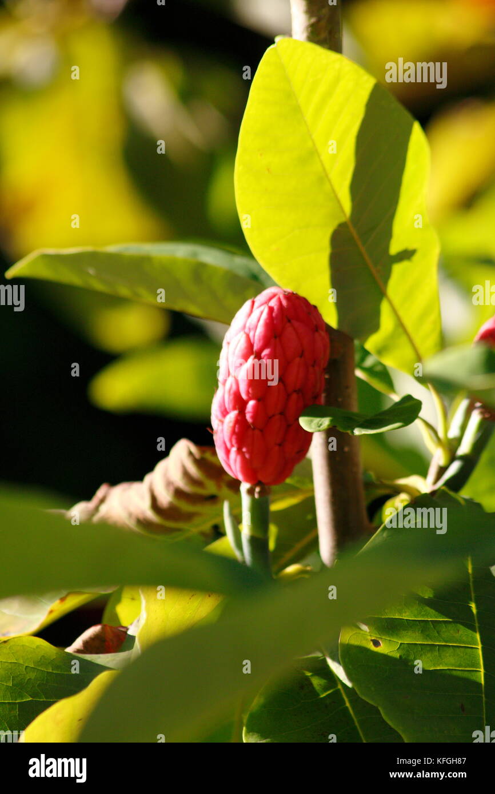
**Question:** How far back from the lens is the curled withered leaf at pixel (x=166, y=496)?
**Answer:** 58.2 cm

**Question:** Where along the depth axis is the red aggregate fruit at pixel (x=268, y=385), counting from the camera?
**Answer:** 45.6 cm

**Question:** How far is the green leaf at pixel (x=340, y=197) from where the picture was taken?
**Answer:** 48.8 cm

